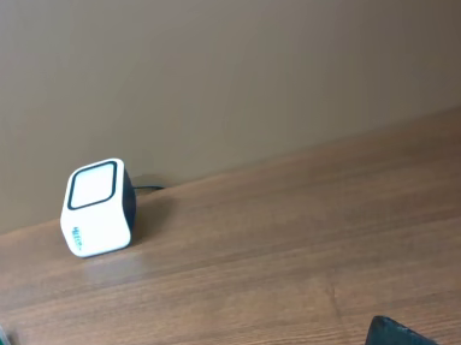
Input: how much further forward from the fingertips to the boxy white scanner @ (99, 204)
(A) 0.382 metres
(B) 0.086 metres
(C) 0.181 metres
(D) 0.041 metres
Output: (A) 0.382 metres
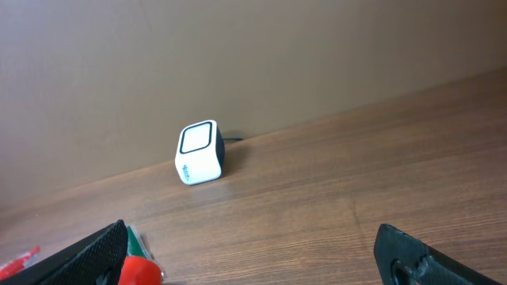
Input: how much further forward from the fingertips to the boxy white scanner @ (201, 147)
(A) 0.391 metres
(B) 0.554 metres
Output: (A) 0.391 metres
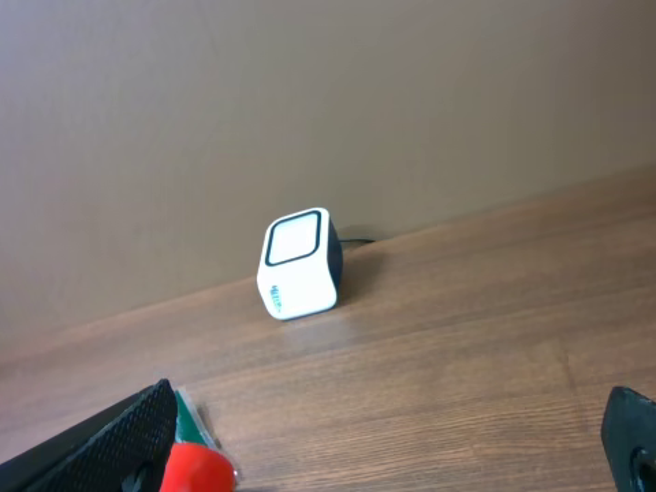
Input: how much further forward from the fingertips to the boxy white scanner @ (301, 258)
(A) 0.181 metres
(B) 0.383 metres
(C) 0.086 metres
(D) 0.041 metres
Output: (B) 0.383 metres
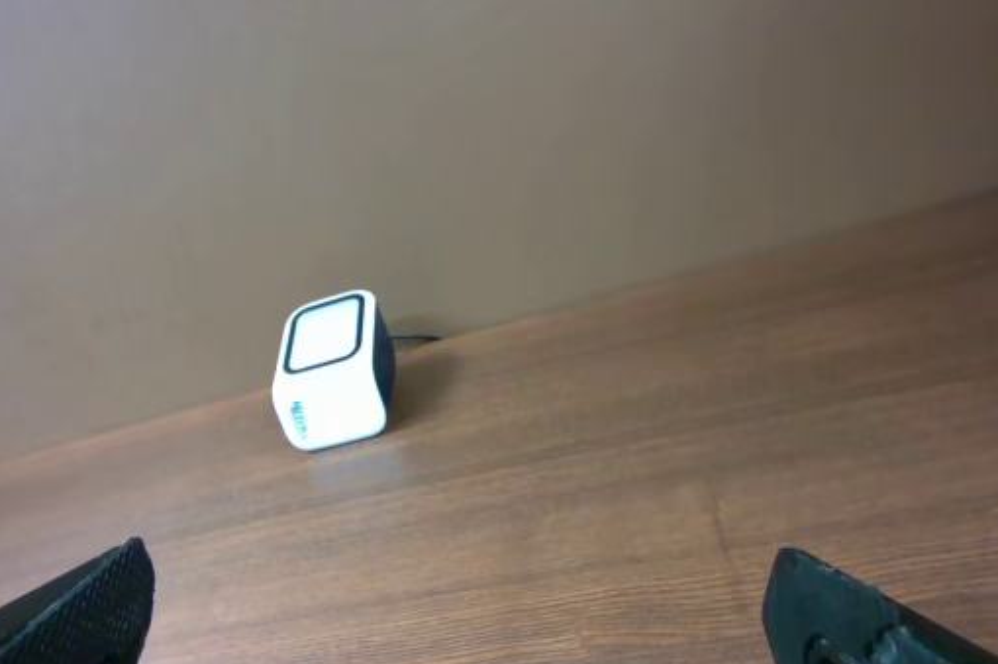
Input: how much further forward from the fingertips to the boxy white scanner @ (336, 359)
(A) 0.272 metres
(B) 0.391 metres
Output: (B) 0.391 metres
